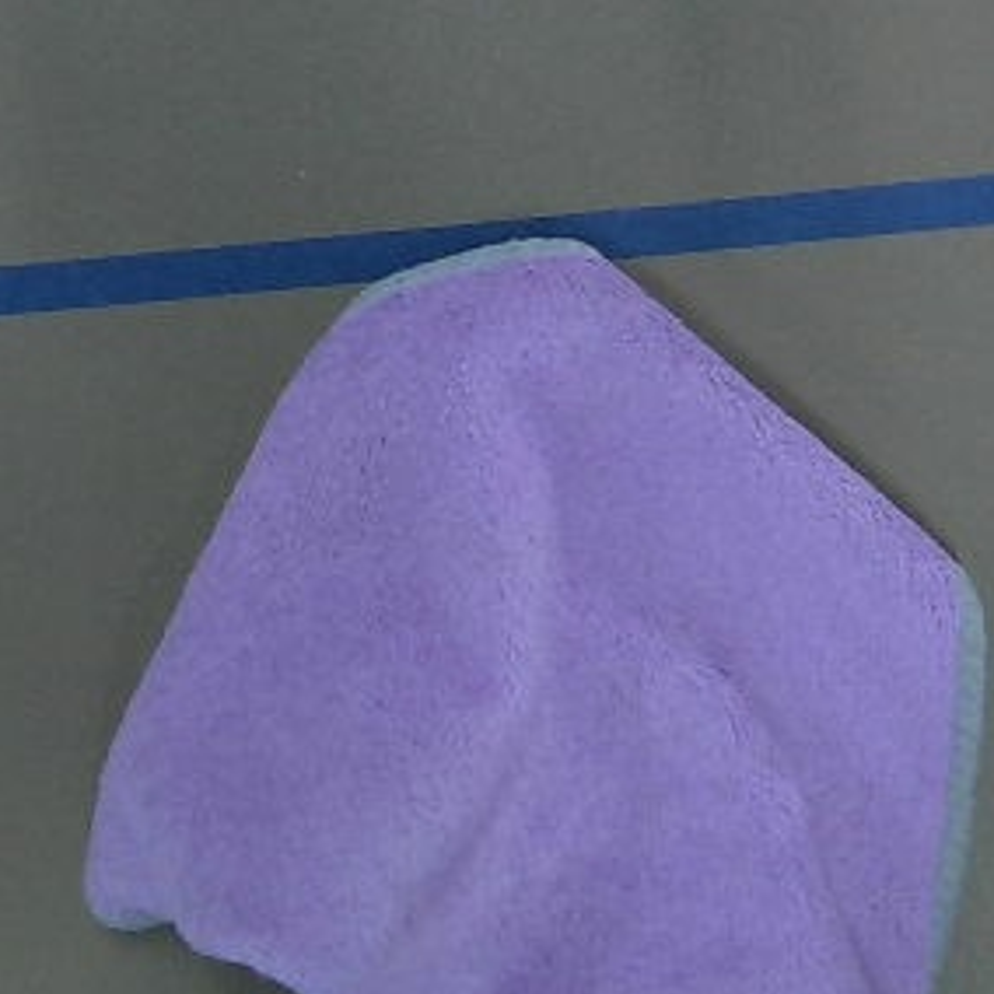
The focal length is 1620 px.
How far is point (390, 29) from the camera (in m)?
0.332
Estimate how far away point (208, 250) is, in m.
0.335
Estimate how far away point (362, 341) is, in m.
0.319
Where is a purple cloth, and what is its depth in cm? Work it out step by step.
Position in the image: (547, 740)
Opposite edges: (219, 528), (943, 895)
Size in the image = sqrt((943 - 219)**2 + (895 - 528)**2) = 812 px
Actual size ~ 16.5 cm
Depth = focal length * actual size / size in the image = 1620 * 16.5 / 812 = 32.9 cm
